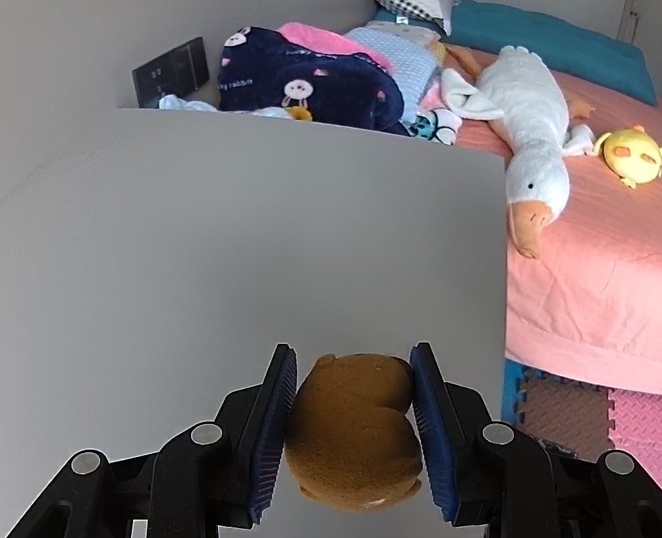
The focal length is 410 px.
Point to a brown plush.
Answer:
(354, 440)

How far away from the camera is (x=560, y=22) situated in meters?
1.474

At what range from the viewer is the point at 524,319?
2.805 ft

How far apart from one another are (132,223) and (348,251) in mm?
178

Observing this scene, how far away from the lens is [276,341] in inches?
8.98

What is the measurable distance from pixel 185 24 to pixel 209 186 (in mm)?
412

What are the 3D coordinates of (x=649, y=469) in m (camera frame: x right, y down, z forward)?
(0.854, 0.555, 0.750)

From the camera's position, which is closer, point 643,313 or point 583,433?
point 643,313

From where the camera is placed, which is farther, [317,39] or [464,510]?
[317,39]

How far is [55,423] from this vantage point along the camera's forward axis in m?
0.183

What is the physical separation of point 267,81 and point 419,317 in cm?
48.7

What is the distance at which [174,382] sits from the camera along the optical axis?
0.683 feet

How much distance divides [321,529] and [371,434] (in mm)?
101

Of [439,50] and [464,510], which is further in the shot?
[439,50]

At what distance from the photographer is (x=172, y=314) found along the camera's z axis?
24.0cm

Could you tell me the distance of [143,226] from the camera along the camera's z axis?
0.298 meters

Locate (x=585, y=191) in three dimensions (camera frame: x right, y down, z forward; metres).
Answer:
(0.598, -0.185, 0.815)

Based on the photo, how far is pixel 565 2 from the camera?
199.7 centimetres
